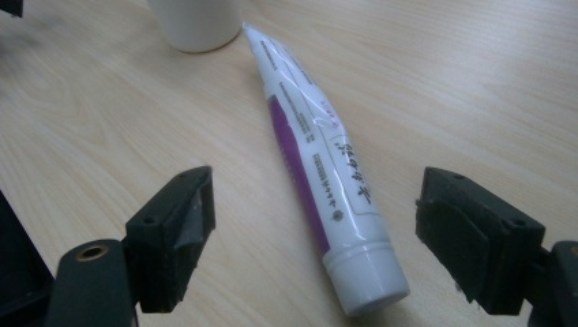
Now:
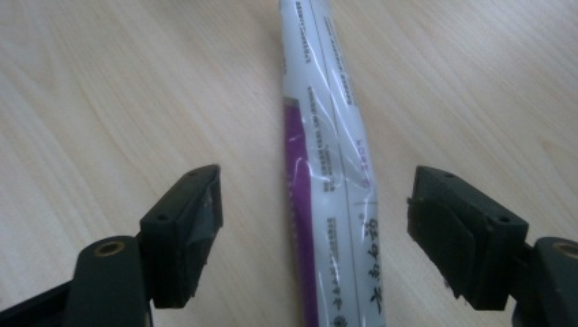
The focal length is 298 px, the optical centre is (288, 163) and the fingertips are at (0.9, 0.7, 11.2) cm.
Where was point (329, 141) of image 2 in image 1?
[301, 109]
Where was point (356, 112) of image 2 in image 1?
[317, 88]
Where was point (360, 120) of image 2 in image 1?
[321, 92]
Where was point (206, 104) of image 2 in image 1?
[214, 126]
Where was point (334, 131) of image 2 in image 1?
[302, 101]
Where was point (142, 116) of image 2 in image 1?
[168, 145]
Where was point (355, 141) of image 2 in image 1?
[318, 102]
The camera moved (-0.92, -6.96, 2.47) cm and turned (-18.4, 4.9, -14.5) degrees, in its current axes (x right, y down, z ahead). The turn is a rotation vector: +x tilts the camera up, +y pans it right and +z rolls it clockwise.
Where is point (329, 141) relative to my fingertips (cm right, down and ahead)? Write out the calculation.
In image 1: (301, 109)
Lens distortion: small
Corrected for the turn = (301, 109) rotated by (18.4, -4.9, 14.5) degrees = (303, 4)
Parallax in y = 4 − 141 = -137 px
Pixels from centre = 4 − 163 = -159 px
Depth = (focal length × move down − pixels from centre × move ahead) / parallax = (298 × (-6.96) − (-159) × 2.47) / (-137) = (-2074.08 − (-392.73)) / (-137) = -1681.35 / (-137) = 12.3 cm
Right of the camera = (x − centre x) × depth / focal length = (329 − 288) × 12.3 / 298 = 1.7 cm
Down from the camera = (y − centre y) × depth / focal length = (141 − 163) × 12.3 / 298 = -0.9 cm
Offset = (right, down, depth) − fingertips = (1.7, -0.9, 12.3) − (0.9, 0.7, 11.2) = (0.8, -1.6, 1.1) cm
Would closing now pinch that exact spot? maybe
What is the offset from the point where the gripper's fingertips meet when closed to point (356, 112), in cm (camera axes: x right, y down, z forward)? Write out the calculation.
In image 1: (317, 88)
Lens distortion: small
Corrected for the turn = (317, 88) rotated by (18.4, -4.9, 14.5) degrees = (327, -16)
Parallax in y = -16 − 112 = -128 px
Pixels from centre = -16 − 163 = -179 px
Depth = (focal length × move down − pixels from centre × move ahead) / parallax = (298 × (-6.96) − (-179) × 2.47) / (-128) = (-2074.08 − (-442.13)) / (-128) = -1631.95 / (-128) = 12.7 cm
Right of the camera = (x − centre x) × depth / focal length = (356 − 288) × 12.7 / 298 = 2.9 cm
Down from the camera = (y − centre y) × depth / focal length = (112 − 163) × 12.7 / 298 = -2.2 cm
Offset = (right, down, depth) − fingertips = (2.9, -2.2, 12.7) − (0.9, 0.7, 11.2) = (2.0, -2.9, 1.5) cm
Would closing now pinch that exact spot? no
